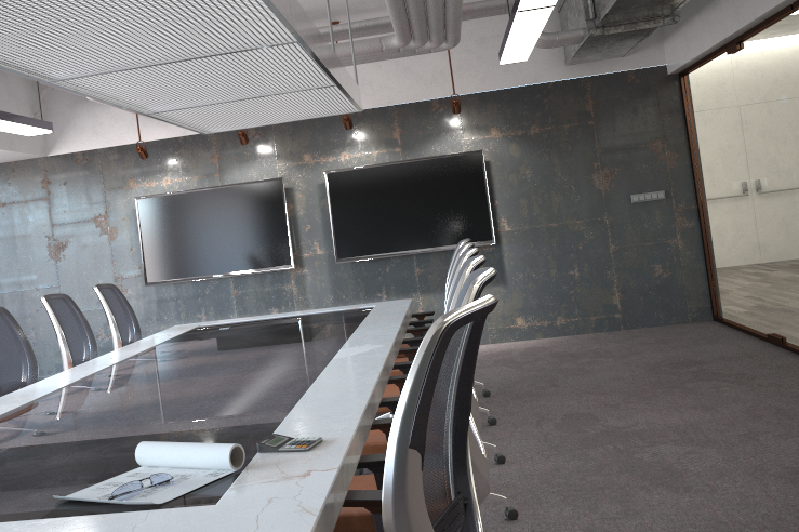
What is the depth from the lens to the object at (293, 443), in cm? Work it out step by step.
Edges: (257, 443), (320, 442)
Actual span across the line of sight ≈ 18.2 cm
Apparent span = √((320 - 257)² + (443 - 442)²) = 63 px
Focal length ≈ 960 px
Distance from the camera = focal length · actual span / apparent span = 960 · 18.2 / 63 = 277.3 cm
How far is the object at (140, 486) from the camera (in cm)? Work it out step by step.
Edges: (108, 497), (171, 476)
Actual span across the line of sight ≈ 17.2 cm
Apparent span = √((171 - 108)² + (497 - 476)²) = 66 px
Distance from the camera = focal length · actual span / apparent span = 960 · 17.2 / 66 = 250.2 cm
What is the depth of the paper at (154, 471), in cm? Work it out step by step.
Edges: (55, 498), (244, 453)
Actual span across the line of sight ≈ 51.6 cm
Apparent span = √((244 - 55)² + (498 - 453)²) = 194 px
Distance from the camera = focal length · actual span / apparent span = 960 · 51.6 / 194 = 255.3 cm
